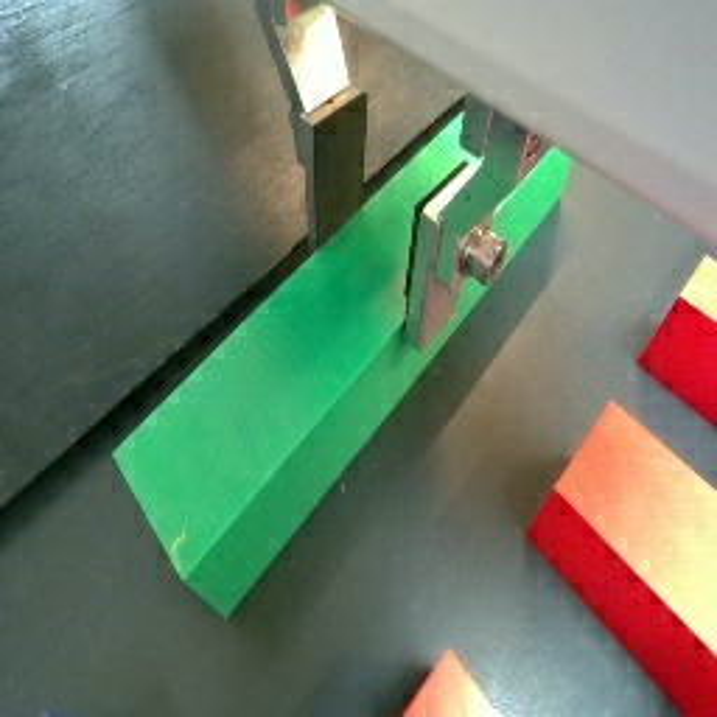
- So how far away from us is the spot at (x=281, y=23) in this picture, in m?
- 0.127 m
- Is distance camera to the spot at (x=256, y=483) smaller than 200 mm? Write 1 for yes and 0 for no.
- 1
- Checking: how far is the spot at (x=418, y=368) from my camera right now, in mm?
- 167 mm
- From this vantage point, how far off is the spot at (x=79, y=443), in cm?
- 16.6 cm
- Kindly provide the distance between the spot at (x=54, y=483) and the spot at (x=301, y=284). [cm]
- 10.6 cm
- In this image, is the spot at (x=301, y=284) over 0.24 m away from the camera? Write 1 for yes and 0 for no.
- 0
